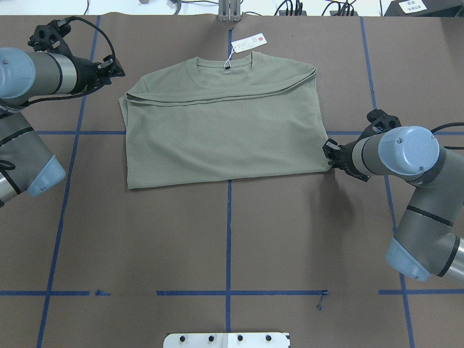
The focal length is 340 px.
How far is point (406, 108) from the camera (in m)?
0.931
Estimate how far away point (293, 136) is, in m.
0.881
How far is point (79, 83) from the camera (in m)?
0.666
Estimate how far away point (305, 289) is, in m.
0.761
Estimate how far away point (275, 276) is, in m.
0.769
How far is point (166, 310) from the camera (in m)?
0.741
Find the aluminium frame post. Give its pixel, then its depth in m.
(229, 10), 0.992 m
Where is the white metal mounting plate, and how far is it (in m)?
(254, 340), 0.709 m
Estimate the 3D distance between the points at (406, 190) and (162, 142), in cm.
62.3
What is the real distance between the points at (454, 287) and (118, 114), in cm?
92.6
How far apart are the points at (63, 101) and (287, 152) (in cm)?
62.9
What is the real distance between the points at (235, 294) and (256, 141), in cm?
37.3
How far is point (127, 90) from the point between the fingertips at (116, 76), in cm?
10.6
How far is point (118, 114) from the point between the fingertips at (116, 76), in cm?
12.0
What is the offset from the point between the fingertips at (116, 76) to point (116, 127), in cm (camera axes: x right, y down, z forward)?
-2.5, 11.6, 7.0
